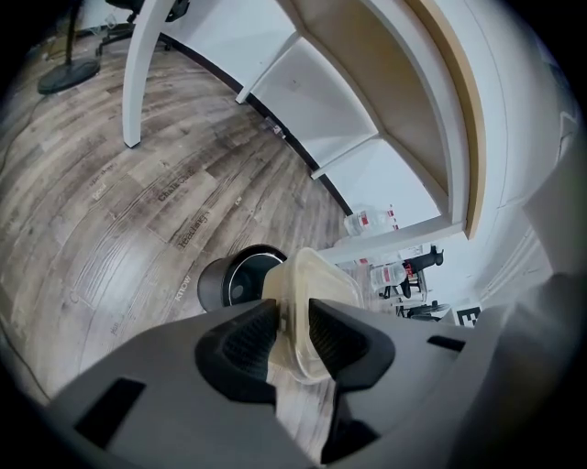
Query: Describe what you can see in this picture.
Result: A gripper holds a pale plastic tub near a black bin on a wood-look floor, with a white table, some clear plastic bottles and a white wall around it.
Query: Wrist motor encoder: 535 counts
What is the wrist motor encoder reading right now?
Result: It reads 535 counts.
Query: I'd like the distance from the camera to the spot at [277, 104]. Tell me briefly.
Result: The spot at [277, 104] sits about 969 millimeters away.
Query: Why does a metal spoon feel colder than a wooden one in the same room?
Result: Metal conducts heat away from your hand faster than wood does.
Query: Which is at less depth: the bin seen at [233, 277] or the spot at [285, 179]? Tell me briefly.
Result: The bin seen at [233, 277] is the nearer one.
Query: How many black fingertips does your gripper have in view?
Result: Your gripper has two black fingertips in view.
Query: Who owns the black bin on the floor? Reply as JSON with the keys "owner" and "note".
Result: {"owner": null, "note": "The photo can't show who owns the bin."}
